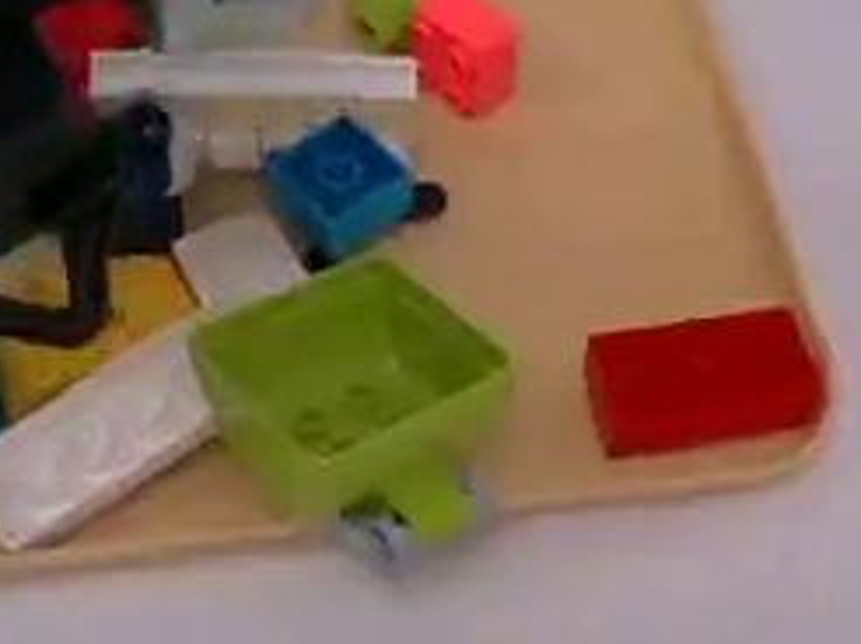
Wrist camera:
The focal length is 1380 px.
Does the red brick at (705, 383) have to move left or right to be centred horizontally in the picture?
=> left
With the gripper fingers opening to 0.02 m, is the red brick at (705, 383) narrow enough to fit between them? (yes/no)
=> no
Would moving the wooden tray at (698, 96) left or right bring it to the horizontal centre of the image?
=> left
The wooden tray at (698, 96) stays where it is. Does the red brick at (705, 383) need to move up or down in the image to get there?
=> up
